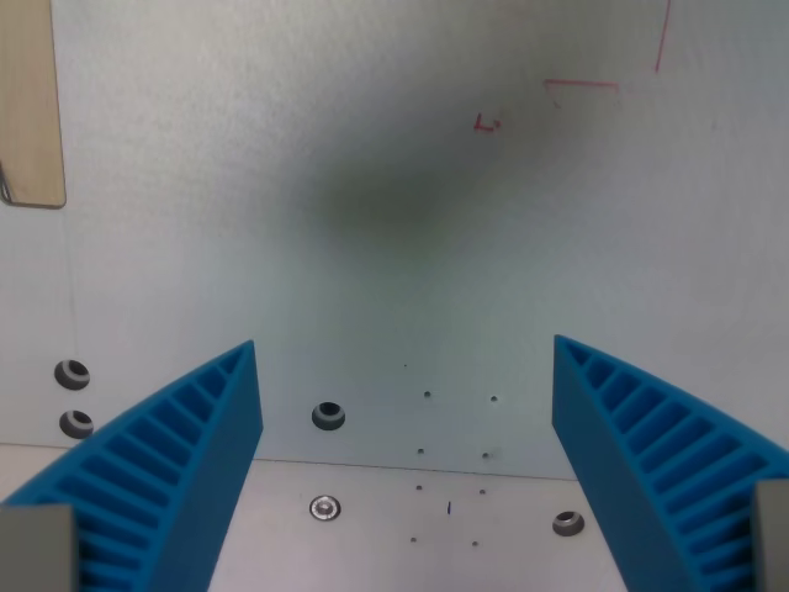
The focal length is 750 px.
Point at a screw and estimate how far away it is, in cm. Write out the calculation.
Position in the image: (326, 507)
Opposite edges: (310, 508), (340, 508)
Apparent size = 340 − 310 = 30 px
Actual size ≈ 1.8 cm
Depth = focal length × actual size ÷ apparent size = 750 × 1.8 ÷ 30 = 45.0 cm
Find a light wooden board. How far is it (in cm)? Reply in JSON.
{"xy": [31, 104], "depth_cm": 33.9}
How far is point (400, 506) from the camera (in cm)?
43.9
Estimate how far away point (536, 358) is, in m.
0.40
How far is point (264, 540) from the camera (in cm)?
44.7
